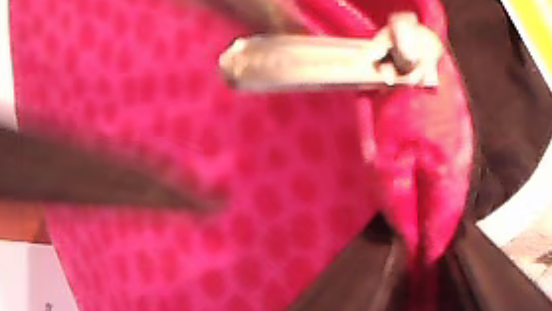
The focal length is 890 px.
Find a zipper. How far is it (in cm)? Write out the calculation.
Position in the image: (400, 56)
Endpoints: (220, 56), (443, 49)
Apparent span = sqrt((443 - 220)**2 + (56 - 49)**2) = 223 px
Physical span ~ 3.1 cm
Distance = focal length * physical span / apparent span = 890 * 3.1 / 223 = 12.4 cm
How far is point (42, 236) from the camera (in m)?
0.30
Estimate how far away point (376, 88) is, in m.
0.12
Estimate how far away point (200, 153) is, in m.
0.16
